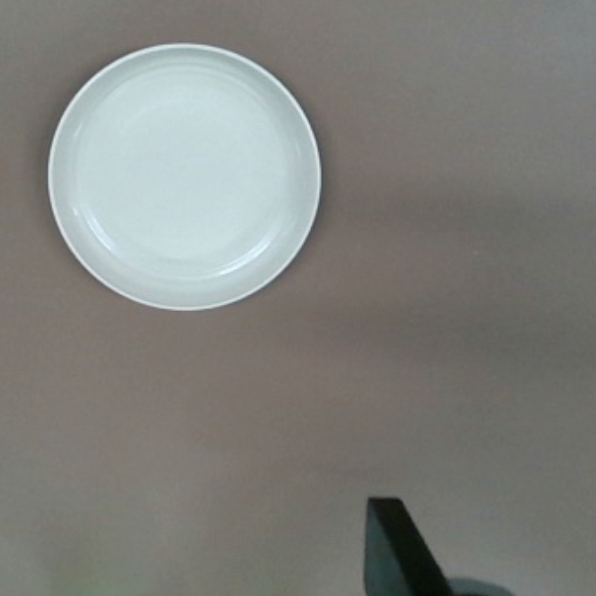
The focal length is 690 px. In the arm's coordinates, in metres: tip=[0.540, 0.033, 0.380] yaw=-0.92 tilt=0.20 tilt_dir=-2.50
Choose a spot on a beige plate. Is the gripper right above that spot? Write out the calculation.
Beige plate: pixel (184, 175)
Where the gripper would land: (196, 185)
Gap right in the picture ~ -0.009 m
Gap up in the picture ~ 0.008 m
Picture right, in the arm's axes = (cos(yaw), sin(yaw)) = (cos(-0.92), sin(-0.92)) = (0.606, -0.796)
Picture up, in the arm's axes = (-sin(yaw), cos(yaw)) = (0.796, 0.606)
Move = gap right * picture right + gap up * picture up = -0.009 * (0.606, -0.796) + 0.008 * (0.796, 0.606) = (0.001, 0.012) m
Target = tip + move = (0.540, 0.033) + (0.001, 0.012) = (0.541, 0.045) m
Length of the move = sqrt(0.001**2 + 0.012**2) = 0.012 m
Lined up (within 0.02 m)? 0.012 < 0.02, so yes
